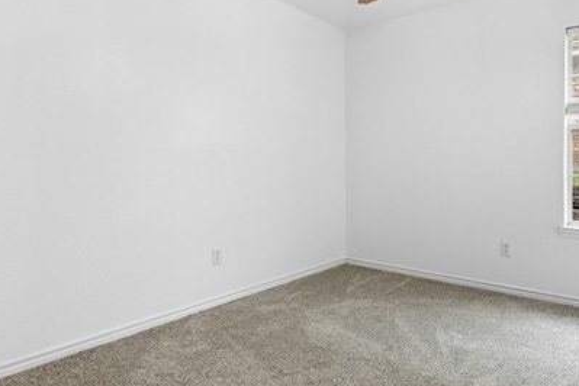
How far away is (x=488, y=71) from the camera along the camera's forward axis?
130 inches

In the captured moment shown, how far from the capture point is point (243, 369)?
7.65 feet

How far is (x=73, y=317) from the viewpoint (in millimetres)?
2639

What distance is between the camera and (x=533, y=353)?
2.28m

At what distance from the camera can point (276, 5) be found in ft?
12.0

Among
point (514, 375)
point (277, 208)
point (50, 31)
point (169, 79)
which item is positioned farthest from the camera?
point (277, 208)

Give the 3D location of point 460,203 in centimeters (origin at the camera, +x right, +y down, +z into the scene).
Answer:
(148, 9, 356)

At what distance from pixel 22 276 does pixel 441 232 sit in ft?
9.74

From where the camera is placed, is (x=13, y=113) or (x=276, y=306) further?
(x=276, y=306)

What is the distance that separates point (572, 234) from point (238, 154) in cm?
260

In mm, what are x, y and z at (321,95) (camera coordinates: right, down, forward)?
(325, -950, 4132)

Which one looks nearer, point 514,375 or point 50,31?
point 514,375

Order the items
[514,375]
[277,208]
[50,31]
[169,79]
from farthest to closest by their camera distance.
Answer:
[277,208] > [169,79] > [50,31] > [514,375]

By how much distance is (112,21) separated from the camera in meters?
2.70

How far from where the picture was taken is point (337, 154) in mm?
4328

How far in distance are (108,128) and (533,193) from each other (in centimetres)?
300

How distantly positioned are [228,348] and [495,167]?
241cm

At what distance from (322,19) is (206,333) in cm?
292

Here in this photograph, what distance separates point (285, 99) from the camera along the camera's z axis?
149 inches

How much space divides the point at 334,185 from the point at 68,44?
253cm

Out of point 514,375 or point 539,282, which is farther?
point 539,282

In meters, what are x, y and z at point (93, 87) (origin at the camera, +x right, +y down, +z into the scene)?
(-1.10, -0.61, 2.65)

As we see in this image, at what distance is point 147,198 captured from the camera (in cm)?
294
